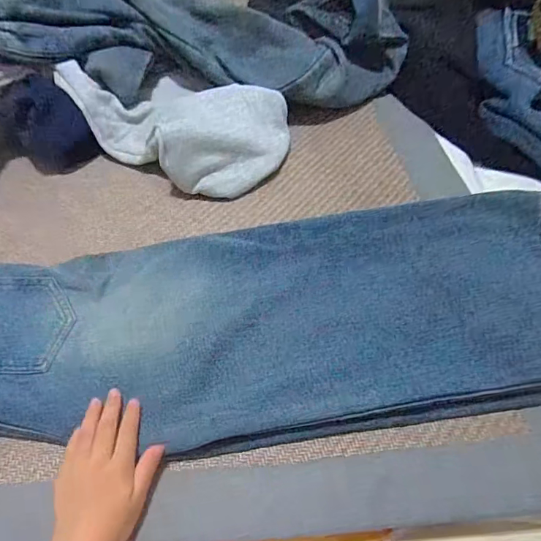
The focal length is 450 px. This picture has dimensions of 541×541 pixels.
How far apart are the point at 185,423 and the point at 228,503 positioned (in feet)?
0.260

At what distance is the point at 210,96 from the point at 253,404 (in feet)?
1.471

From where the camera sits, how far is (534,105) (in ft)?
1.994

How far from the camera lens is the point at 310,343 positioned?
0.435 m

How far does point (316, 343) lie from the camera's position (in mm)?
435

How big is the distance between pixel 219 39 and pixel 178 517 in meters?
0.632

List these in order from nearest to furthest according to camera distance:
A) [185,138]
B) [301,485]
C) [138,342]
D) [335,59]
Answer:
[301,485] < [138,342] < [185,138] < [335,59]

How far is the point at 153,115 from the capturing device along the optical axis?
0.644 m

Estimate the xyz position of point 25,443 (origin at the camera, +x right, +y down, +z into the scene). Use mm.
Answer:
(-226, 158, 369)

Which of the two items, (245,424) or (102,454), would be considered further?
(245,424)

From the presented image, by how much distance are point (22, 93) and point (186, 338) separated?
42.7cm

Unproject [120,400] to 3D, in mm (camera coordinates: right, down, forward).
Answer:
(-136, 117, 377)

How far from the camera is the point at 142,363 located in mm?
410

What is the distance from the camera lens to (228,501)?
0.365 metres

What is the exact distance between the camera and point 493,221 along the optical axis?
0.522 meters

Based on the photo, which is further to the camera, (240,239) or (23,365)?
(240,239)

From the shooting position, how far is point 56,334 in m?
0.429

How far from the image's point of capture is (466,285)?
0.475 metres

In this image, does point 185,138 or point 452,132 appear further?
point 452,132

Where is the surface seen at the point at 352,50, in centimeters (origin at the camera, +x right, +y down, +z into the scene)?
(10.6, -29.7, 69.1)

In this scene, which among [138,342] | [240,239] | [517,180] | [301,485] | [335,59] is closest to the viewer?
[301,485]

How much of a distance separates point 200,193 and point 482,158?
367 mm

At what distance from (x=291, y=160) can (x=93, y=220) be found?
0.273 meters
